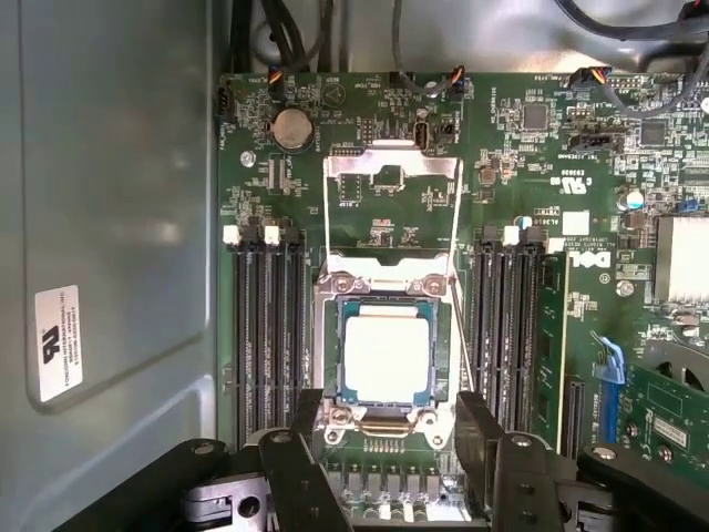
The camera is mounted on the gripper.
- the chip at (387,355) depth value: 221 mm.
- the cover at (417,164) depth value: 214 mm.
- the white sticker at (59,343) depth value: 120 mm.
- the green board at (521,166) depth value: 220 mm.
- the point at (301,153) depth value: 226 mm.
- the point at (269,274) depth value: 227 mm.
